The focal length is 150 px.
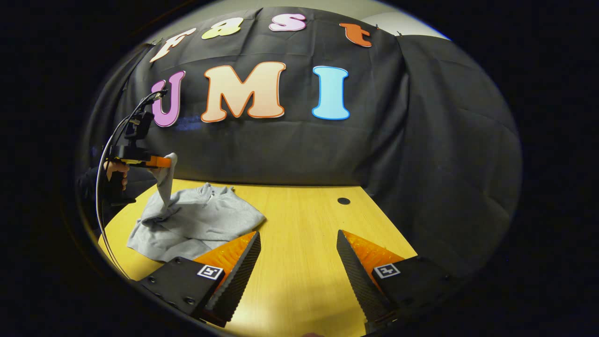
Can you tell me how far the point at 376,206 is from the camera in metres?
0.553

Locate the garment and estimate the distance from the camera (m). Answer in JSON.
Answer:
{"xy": [196, 222], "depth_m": 0.348}

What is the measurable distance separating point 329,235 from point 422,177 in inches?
23.79

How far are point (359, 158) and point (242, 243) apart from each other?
67.9cm

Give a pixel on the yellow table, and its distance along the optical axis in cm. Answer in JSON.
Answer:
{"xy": [299, 234], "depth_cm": 40.9}

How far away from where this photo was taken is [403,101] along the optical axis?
589 mm

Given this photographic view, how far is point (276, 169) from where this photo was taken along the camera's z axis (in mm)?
678

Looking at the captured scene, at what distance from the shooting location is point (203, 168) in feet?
2.113

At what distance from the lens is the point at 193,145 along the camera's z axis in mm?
589

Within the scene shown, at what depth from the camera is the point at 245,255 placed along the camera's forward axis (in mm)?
94

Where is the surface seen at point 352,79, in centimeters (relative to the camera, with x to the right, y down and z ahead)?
(25.1, -50.0, 55.5)

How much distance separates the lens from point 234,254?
9.3 cm

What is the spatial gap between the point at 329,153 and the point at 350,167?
5.33 inches

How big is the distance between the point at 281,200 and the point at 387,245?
430mm

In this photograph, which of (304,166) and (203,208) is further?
(304,166)

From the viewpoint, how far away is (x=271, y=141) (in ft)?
2.061

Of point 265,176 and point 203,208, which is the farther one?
point 265,176

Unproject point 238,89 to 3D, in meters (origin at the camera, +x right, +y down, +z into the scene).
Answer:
(-0.265, -0.409, 0.518)

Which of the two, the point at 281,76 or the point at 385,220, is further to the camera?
the point at 281,76
